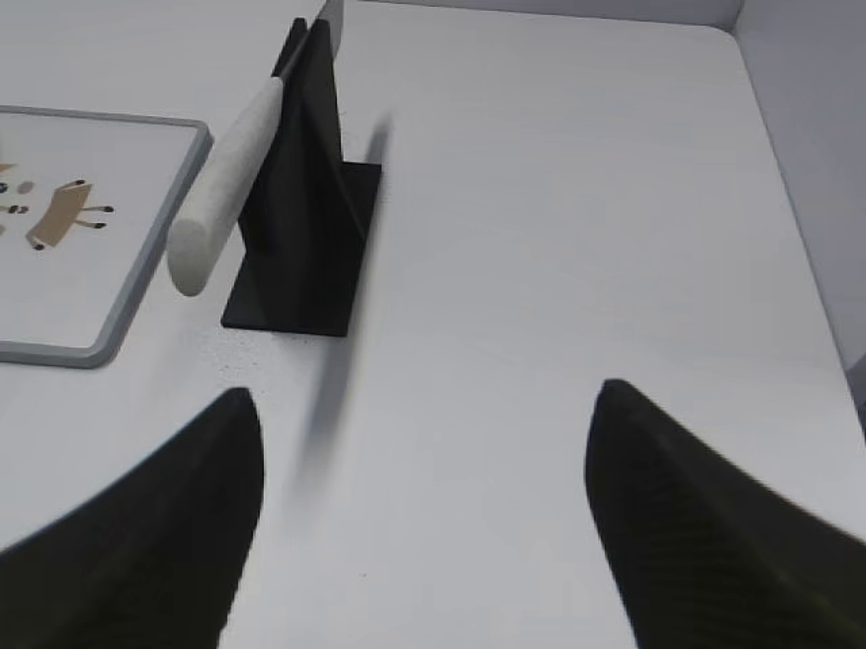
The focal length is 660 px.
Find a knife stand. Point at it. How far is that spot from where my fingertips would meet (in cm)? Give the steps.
Where the fingertips would meet: at (429, 438), depth ≈ 12.1 cm
Knife stand: at (305, 204), depth ≈ 40.0 cm
Ahead = object depth - fingertip depth = 40.0 - 12.1 = 27.9 cm
Right of the fingertips ≈ -7.7 cm
Down from the fingertips ≈ -8.2 cm
Distance = √(ahead² + right² + down²) = √(27.9² + (-7.7)² + (-8.2)²) = 30.1 cm
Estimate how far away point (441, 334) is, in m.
0.424
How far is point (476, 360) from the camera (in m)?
0.413
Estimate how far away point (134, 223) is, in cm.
46.3
